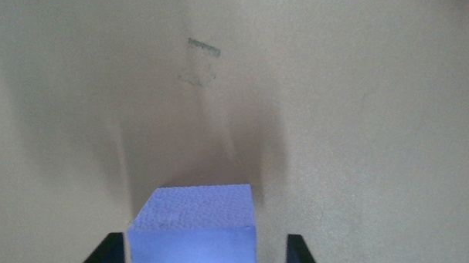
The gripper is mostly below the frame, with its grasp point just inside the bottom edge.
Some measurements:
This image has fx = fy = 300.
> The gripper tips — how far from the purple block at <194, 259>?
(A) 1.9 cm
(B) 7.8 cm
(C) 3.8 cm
(C) 3.8 cm
